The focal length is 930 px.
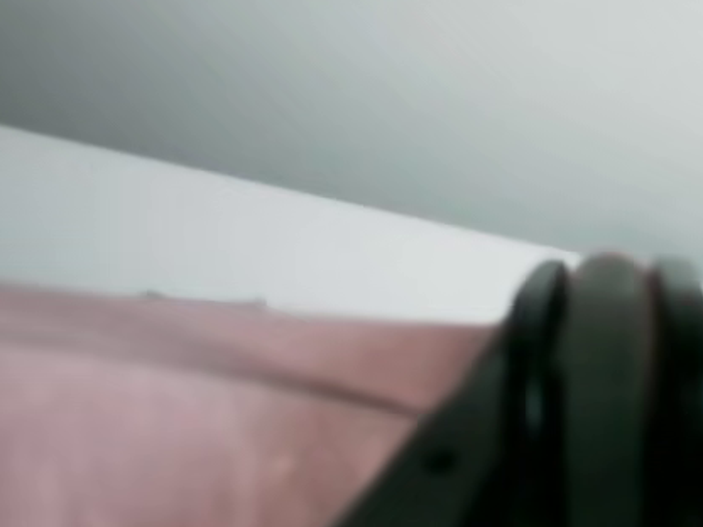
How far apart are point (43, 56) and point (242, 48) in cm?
14.0

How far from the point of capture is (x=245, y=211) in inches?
24.49

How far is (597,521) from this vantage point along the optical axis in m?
0.089

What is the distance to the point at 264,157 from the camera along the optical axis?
73.2 cm

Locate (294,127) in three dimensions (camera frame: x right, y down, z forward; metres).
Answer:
(-0.033, -0.094, 0.711)

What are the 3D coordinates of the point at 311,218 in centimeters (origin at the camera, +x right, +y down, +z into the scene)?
(-2.0, -2.7, 62.0)

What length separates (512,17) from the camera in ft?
2.012

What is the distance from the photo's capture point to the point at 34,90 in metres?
0.753

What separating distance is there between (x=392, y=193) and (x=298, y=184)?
2.74 inches

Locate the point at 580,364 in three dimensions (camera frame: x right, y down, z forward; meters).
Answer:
(0.023, 0.010, 0.092)

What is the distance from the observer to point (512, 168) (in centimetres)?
67.3

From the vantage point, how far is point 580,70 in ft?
2.023

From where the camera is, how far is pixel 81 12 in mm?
705

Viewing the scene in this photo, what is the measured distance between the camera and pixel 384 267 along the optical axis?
589mm

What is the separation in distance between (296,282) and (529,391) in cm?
48.3

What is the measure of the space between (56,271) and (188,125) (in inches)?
7.65
